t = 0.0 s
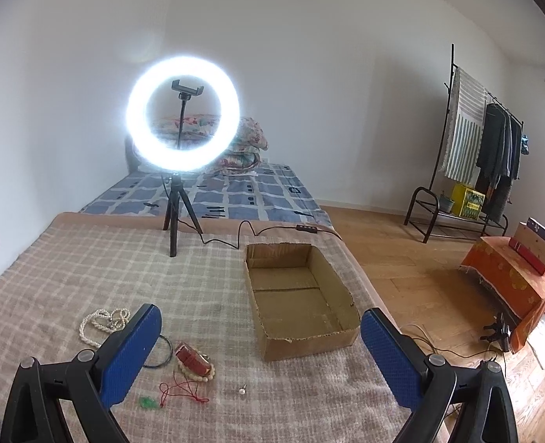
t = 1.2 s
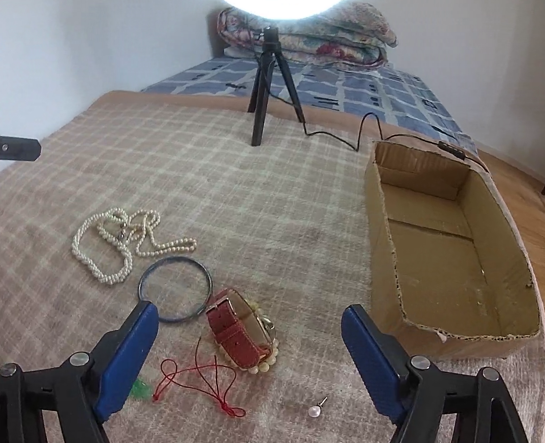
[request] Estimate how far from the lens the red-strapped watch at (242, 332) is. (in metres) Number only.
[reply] 0.161
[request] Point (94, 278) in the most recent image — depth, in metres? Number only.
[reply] 0.228
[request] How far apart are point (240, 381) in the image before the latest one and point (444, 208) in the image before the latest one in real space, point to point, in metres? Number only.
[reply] 2.068
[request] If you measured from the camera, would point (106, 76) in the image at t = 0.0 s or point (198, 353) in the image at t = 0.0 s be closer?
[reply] point (198, 353) in the image at t = 0.0 s
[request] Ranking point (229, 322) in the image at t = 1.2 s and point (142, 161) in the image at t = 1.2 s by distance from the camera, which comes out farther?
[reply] point (142, 161) in the image at t = 1.2 s
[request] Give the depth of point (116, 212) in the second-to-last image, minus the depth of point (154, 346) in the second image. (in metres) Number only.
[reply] 0.550
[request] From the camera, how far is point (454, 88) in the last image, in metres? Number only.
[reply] 1.228
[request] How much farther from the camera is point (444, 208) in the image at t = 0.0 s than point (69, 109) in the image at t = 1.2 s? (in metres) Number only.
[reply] 1.167
